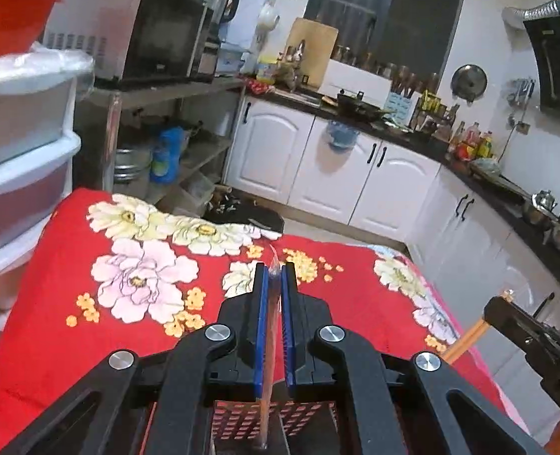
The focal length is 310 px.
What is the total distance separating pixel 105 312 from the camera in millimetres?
365

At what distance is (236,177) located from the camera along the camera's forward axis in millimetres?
1890

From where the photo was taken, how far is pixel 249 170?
1857mm

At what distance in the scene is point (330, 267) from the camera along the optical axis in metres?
0.604

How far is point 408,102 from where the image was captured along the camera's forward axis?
2.003m

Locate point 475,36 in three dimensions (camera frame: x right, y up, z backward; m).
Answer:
(1.534, 1.423, -1.675)

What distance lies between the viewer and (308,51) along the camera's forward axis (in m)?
1.908

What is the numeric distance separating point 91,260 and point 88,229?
0.230ft

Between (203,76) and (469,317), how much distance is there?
4.696ft

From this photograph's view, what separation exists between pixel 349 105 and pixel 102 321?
66.09 inches

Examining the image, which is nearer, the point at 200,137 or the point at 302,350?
the point at 302,350

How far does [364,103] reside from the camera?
68.38 inches

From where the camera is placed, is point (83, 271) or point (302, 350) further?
point (83, 271)

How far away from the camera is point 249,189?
1.921 metres

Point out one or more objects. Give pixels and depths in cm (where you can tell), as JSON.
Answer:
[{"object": "red floral tablecloth", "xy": [38, 331], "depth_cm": 29.2}, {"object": "thin wrapped chopstick", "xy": [266, 401]}]

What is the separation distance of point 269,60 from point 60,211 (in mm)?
1908

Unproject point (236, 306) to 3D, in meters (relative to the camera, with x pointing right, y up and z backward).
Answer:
(-0.014, -0.025, -0.096)

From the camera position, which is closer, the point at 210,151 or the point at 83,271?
the point at 83,271
